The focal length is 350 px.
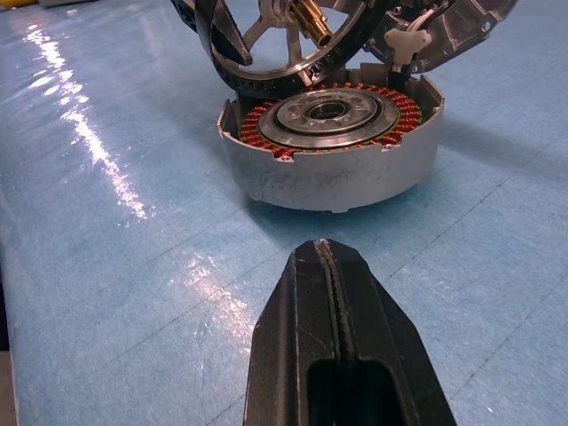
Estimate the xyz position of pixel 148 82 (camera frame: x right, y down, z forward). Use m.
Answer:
(-0.113, -0.112, 0.302)

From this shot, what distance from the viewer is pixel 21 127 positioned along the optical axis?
0.901 ft

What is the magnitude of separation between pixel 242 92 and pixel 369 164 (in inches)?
3.06

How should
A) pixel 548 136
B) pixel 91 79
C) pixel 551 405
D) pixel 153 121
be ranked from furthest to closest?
1. pixel 91 79
2. pixel 153 121
3. pixel 548 136
4. pixel 551 405

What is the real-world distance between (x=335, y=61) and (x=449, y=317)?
4.80 inches

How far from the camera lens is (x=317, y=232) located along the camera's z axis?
148mm

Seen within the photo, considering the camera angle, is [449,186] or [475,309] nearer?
[475,309]

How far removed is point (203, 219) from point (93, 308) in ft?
0.188

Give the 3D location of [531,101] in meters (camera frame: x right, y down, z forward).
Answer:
(0.141, -0.062, 0.195)

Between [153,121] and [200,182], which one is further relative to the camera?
[153,121]

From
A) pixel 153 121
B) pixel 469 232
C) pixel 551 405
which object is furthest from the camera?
pixel 153 121

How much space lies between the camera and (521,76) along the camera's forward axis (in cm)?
21.7

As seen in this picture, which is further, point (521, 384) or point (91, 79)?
point (91, 79)

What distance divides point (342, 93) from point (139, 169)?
4.76 inches

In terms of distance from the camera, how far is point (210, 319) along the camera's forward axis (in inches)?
4.92

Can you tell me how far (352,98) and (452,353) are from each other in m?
0.109

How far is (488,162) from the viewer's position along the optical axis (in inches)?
6.42

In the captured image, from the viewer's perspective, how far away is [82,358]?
12.1 centimetres

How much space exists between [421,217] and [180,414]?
4.44 inches

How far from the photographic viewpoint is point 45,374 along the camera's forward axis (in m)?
0.120

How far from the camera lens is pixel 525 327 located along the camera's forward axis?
107 mm

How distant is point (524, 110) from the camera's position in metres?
0.190

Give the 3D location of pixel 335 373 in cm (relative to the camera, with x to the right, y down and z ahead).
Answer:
(0.9, 2.8, 6.0)
